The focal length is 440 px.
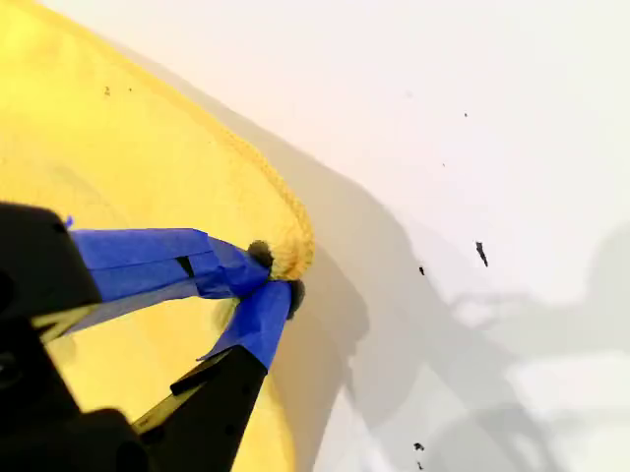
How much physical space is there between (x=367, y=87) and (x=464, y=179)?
5.2 cm

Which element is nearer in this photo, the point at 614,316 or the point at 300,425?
the point at 614,316

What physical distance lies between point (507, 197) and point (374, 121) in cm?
5.7

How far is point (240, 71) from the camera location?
193 millimetres

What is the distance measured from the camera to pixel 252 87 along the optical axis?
192mm

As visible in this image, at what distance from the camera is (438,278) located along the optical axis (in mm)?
176

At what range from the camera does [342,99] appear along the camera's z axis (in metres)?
0.178

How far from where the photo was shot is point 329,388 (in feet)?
0.662

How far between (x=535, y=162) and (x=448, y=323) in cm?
6.8

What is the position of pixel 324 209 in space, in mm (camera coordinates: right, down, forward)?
(2, -11, 188)

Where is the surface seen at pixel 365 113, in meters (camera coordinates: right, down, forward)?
(0.019, -0.048, 0.176)

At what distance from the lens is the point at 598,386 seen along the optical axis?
16.1cm

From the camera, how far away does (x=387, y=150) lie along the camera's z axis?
0.175 meters

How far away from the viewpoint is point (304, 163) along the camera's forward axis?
188 millimetres

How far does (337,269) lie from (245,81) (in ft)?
0.297

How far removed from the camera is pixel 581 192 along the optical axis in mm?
152

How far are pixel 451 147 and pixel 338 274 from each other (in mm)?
69

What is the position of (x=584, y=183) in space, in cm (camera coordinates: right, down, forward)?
(9.0, -1.8, 15.1)

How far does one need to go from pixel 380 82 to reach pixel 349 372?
12.3cm
